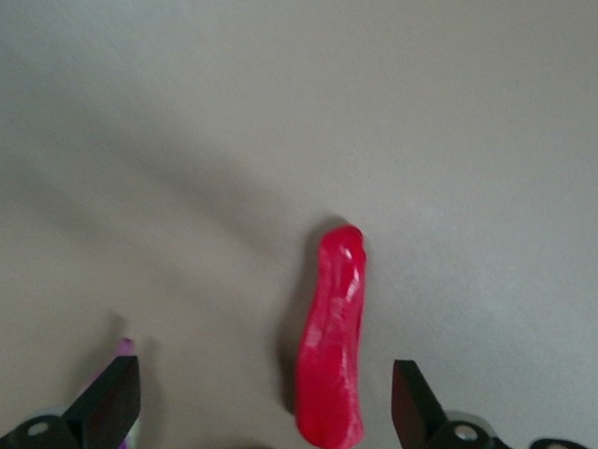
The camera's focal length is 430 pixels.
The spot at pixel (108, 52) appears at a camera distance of 22.7 cm.
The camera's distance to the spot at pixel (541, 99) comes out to 24.9 cm.
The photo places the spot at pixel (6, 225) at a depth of 24.0 cm.
